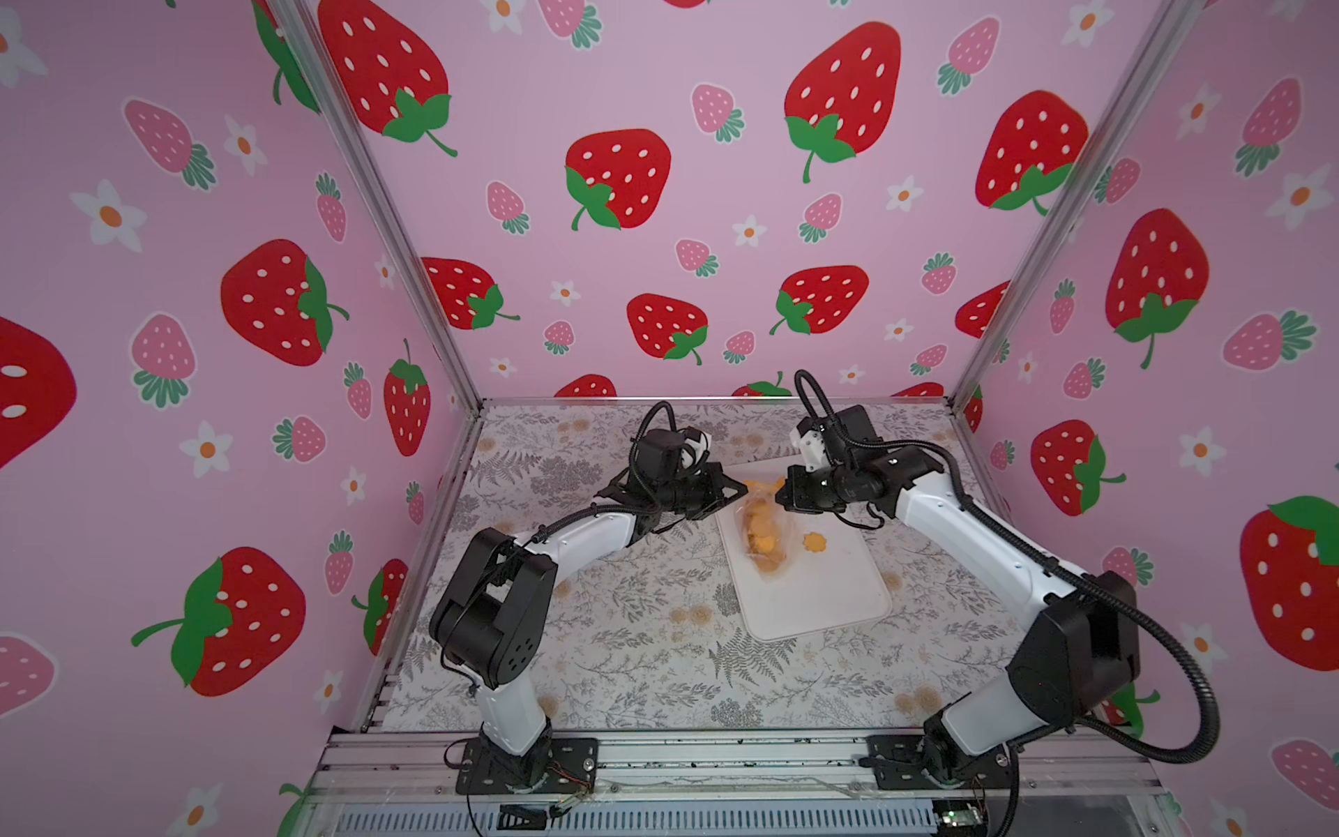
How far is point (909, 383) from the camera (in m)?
1.247
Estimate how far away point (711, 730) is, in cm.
79.3
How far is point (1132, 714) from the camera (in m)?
0.781
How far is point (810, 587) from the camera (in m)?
0.927
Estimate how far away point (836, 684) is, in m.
0.834
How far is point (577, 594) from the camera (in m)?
0.929
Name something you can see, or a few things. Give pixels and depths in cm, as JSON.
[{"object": "aluminium base rail", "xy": [1038, 784], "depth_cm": 73.9}, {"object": "single cookie apart", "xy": [814, 542], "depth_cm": 99.0}]
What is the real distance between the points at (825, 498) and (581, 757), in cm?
53.1
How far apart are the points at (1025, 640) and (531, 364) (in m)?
1.072
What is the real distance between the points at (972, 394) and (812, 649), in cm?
76.3
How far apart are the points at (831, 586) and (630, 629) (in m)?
0.370
